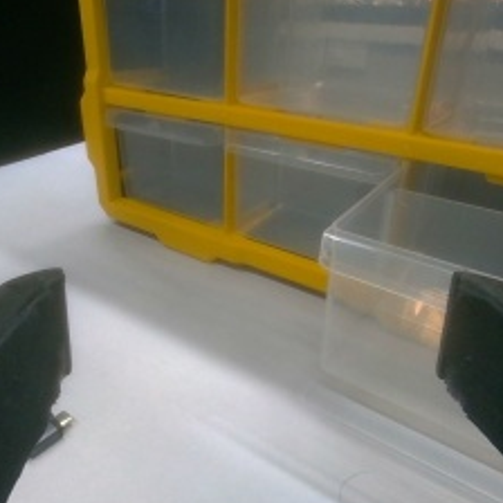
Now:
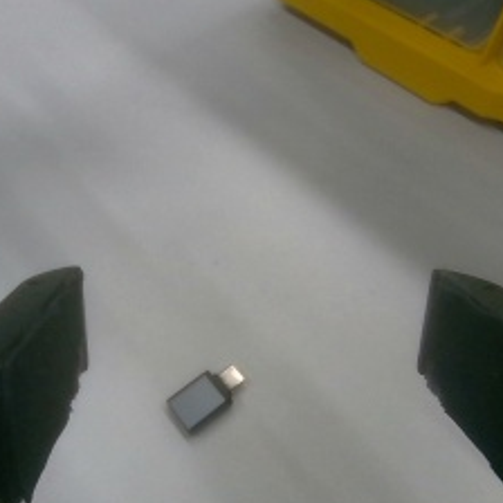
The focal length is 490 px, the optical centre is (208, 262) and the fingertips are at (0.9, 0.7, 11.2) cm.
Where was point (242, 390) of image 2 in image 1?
[70, 426]
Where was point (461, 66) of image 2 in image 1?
[215, 236]
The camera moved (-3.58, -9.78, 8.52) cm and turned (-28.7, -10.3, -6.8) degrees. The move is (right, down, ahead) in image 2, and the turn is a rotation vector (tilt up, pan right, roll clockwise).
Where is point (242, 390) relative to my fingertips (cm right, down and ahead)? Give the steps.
Same point in image 1: (70, 426)
Lens distortion: small
Corrected for the turn = (70, 426) rotated by (28.7, 10.3, 6.8) degrees = (163, 161)
Parallax in y = 161 - 390 = -229 px
Pixels from centre = 161 - 262 = -101 px
Depth = (focal length * move down - pixels from centre * move ahead) / parallax = (490 * (-9.78) - (-101) * 8.52) / (-229) = (-4792.2 - (-860.52)) / (-229) = -3931.68 / (-229) = 17.2 cm
Right of the camera = (x - centre x) * depth / focal length = (242 - 208) * 17.2 / 490 = 1.2 cm
Down from the camera = (y - centre y) * depth / focal length = (390 - 262) * 17.2 / 490 = 4.5 cm
From the fingertips = (right, down, depth) - fingertips = (1.2, 4.5, 17.2) - (0.9, 0.7, 11.2) = (0.3, 3.8, 6.0) cm
Would the fingertips close on that exact spot? no
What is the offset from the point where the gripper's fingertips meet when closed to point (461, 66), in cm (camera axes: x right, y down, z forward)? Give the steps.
Same point in image 1: (215, 236)
Lens distortion: small
Corrected for the turn = (215, 236) rotated by (28.7, 10.3, 6.8) degrees = (336, -38)
Parallax in x = 336 - 461 = -125 px
Pixels from centre = 336 - 208 = 128 px
Depth = (focal length * move right - pixels from centre * move ahead) / parallax = (490 * (-3.58) - 128 * 8.52) / (-125) = (-1754.2 - 1090.56) / (-125) = -2844.76 / (-125) = 22.8 cm
Right of the camera ~ 12.0 cm
Down from the camera ~ -9.2 cm
From the fingertips = (right, down, depth) - fingertips = (12.0, -9.2, 22.8) - (0.9, 0.7, 11.2) = (11.1, -9.9, 11.6) cm
Would the fingertips close on that exact spot? no
